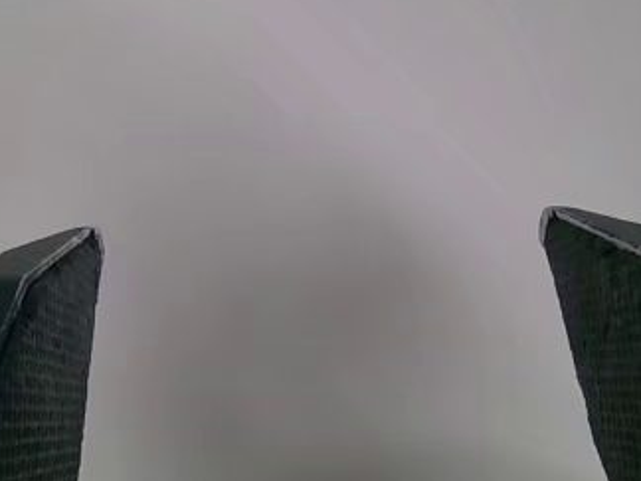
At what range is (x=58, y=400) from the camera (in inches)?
3.14

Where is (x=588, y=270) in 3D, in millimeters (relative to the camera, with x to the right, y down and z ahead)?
(31, 3, 94)

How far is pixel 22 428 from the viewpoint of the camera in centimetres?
6.9

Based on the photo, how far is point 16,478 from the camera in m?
0.07

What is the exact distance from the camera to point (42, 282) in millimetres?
76

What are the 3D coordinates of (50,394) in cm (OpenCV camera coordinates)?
(-2.7, 1.6, 7.7)

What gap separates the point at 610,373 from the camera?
8.8 cm

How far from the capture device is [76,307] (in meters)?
0.09

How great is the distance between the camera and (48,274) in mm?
78

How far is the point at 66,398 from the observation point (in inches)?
3.29

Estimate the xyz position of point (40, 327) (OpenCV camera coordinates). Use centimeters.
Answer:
(-2.7, 0.9, 7.5)

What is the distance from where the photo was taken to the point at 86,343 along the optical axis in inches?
3.66
